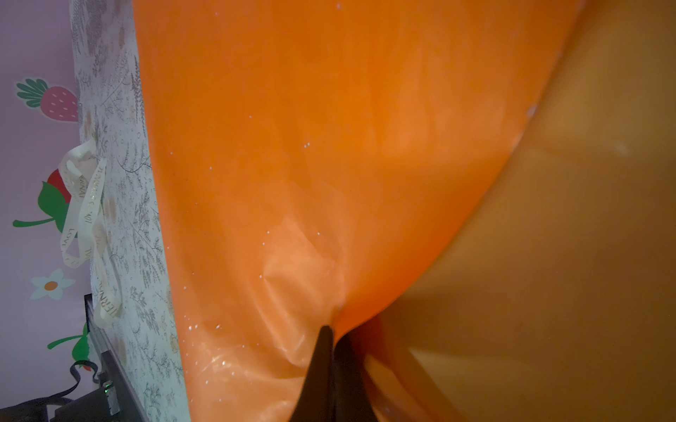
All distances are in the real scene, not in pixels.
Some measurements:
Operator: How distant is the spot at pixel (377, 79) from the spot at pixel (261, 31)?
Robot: around 5.9 cm
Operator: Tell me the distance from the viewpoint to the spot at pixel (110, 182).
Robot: around 33.7 cm
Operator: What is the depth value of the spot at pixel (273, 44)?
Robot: around 9.3 cm
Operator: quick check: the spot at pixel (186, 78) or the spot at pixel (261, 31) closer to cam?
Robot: the spot at pixel (261, 31)
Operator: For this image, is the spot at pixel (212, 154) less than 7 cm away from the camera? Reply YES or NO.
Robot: NO
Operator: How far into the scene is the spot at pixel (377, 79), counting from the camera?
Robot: around 7.0 cm
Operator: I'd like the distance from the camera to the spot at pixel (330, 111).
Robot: around 8.0 cm
